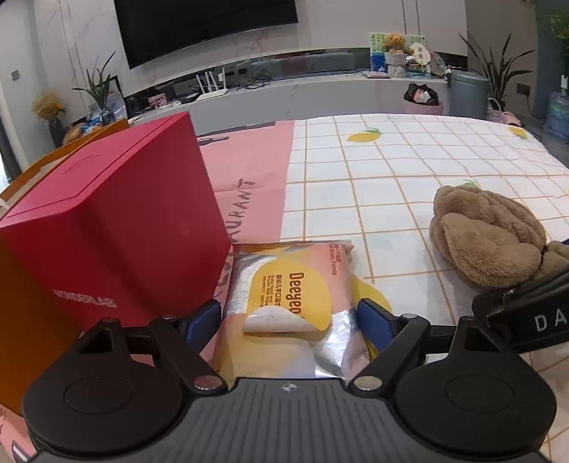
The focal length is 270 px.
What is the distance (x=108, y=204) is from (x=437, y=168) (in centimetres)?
32.8

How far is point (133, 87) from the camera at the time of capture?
5.357 feet

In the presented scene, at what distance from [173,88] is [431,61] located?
5.788 feet

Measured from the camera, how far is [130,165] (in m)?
0.114

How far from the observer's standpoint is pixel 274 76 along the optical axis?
1.603 m

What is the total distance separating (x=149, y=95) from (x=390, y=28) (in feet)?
5.718

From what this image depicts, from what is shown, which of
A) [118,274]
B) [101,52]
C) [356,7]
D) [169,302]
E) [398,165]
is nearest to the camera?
[118,274]

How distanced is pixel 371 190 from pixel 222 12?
1675 mm

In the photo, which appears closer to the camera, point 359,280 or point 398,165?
point 359,280

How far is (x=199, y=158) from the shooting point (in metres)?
0.185

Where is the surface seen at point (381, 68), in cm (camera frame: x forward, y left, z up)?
(145.4, -61.9, 104.5)

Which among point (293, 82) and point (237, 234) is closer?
point (237, 234)

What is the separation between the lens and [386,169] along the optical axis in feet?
0.985

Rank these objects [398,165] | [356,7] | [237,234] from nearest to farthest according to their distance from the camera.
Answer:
1. [237,234]
2. [398,165]
3. [356,7]

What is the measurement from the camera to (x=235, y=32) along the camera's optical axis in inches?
52.30

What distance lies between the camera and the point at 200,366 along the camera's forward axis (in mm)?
67

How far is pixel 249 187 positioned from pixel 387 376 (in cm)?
27.5

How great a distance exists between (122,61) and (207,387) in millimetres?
2255

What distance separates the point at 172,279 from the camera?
15.0 cm

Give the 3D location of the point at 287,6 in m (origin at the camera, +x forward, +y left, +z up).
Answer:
(1.204, -0.016, 1.324)

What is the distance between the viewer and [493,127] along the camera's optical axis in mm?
381

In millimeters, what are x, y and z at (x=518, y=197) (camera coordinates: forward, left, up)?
(227, -267, 41)

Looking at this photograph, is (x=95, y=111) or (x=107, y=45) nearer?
(x=107, y=45)
